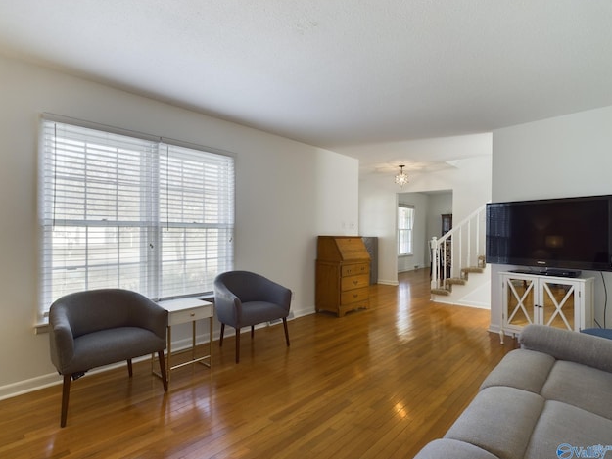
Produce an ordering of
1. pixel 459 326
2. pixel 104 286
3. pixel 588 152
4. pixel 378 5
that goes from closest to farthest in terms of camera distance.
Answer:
1. pixel 378 5
2. pixel 104 286
3. pixel 588 152
4. pixel 459 326

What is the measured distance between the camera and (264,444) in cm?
196

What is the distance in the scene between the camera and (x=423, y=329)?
169 inches

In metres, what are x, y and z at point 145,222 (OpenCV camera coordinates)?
(-1.57, -0.07, 3.25)

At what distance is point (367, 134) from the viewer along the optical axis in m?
4.42

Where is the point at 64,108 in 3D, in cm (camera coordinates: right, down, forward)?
(-202, -102, 277)

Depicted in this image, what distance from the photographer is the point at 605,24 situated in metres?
2.05

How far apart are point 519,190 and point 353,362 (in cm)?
285

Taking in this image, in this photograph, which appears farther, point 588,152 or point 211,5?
point 588,152

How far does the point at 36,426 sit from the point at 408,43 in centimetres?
352

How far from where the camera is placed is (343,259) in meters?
4.86

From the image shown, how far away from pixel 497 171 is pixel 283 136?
9.19ft

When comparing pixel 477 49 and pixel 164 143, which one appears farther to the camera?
pixel 164 143

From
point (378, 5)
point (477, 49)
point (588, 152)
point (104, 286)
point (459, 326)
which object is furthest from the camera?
point (459, 326)

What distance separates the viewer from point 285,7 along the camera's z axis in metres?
1.91

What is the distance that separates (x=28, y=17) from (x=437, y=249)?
5997mm

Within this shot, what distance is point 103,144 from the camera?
2.98m

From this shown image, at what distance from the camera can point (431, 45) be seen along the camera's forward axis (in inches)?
90.0

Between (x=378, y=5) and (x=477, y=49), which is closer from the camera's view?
(x=378, y=5)

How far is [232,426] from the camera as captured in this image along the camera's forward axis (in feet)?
7.05

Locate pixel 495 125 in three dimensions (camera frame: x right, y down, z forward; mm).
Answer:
(2272, -1242, 3993)

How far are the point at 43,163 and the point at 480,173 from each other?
6.90 m

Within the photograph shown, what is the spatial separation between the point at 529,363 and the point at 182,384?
8.18 ft
